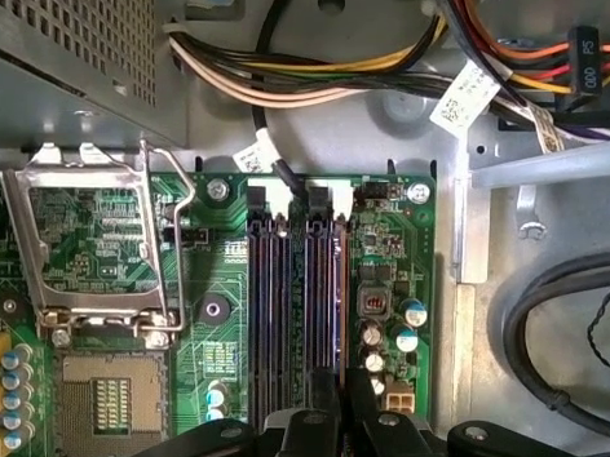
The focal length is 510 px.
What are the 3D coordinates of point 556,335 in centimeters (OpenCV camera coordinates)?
(10.2, 4.3, 20.4)

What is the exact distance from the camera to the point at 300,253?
0.587ft

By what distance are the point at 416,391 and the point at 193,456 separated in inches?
4.46

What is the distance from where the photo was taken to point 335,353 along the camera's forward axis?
171 mm

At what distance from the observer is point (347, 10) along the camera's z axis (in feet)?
0.630

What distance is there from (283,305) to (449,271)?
6.6cm

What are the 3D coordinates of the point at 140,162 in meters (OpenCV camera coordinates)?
(-0.051, -0.020, 0.158)

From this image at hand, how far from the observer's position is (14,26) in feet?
0.252

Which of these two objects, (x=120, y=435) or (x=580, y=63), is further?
(x=120, y=435)

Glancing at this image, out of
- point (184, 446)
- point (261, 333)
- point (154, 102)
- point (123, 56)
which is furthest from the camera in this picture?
point (261, 333)

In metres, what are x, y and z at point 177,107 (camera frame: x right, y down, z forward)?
(-0.044, -0.042, 0.178)

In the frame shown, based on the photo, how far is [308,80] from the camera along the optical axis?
18.3 centimetres

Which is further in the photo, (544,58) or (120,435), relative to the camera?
(120,435)

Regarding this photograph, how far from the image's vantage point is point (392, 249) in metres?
0.186

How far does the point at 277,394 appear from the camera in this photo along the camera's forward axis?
0.599 feet

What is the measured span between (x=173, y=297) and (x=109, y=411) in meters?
0.050

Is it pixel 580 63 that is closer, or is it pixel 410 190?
pixel 580 63

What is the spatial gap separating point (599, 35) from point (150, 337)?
0.610ft

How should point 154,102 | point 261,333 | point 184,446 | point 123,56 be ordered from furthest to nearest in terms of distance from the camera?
point 261,333, point 154,102, point 123,56, point 184,446

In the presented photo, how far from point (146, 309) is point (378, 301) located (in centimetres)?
8.2

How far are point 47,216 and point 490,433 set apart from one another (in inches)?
6.26

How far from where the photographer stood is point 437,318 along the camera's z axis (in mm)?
197

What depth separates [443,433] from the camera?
0.653 feet
